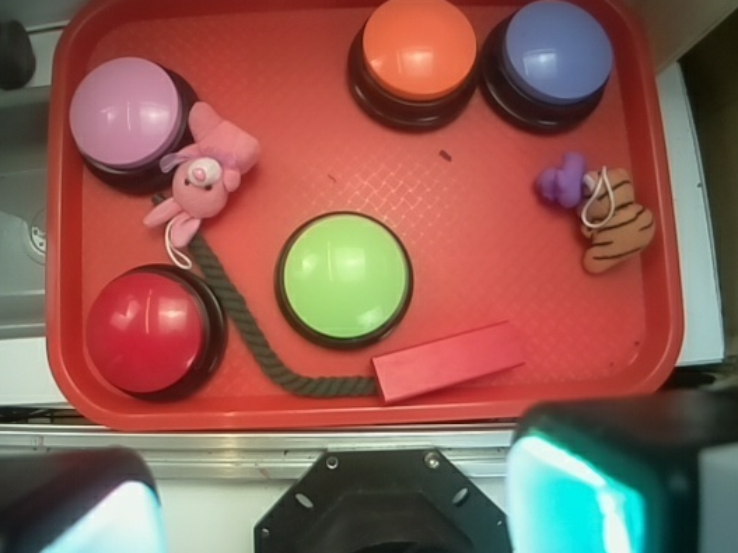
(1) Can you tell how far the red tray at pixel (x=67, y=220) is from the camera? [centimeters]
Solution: about 29.4 centimeters
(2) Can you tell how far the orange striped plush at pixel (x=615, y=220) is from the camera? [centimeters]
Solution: about 27.8 centimeters
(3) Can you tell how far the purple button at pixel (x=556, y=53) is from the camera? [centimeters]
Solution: about 28.3 centimeters
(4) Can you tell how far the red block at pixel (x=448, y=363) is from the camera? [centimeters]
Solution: about 28.5 centimeters
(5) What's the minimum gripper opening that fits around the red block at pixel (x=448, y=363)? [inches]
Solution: about 1.1 inches
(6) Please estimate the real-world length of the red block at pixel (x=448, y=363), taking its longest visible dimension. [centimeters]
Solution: about 9.2 centimeters
